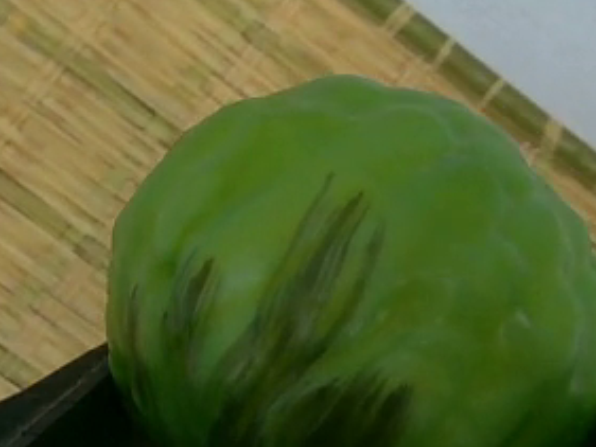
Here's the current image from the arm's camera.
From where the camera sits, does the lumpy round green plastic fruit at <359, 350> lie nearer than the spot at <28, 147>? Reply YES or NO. YES
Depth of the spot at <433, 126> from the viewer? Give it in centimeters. 10.9 cm from the camera.
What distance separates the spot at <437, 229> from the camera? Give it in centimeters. The spot at <437, 229> sits about 9.9 cm away.
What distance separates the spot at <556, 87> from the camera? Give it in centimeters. Its depth is about 22.3 cm.
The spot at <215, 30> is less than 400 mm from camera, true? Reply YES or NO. YES
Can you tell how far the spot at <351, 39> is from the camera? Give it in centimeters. Around 21.6 cm.
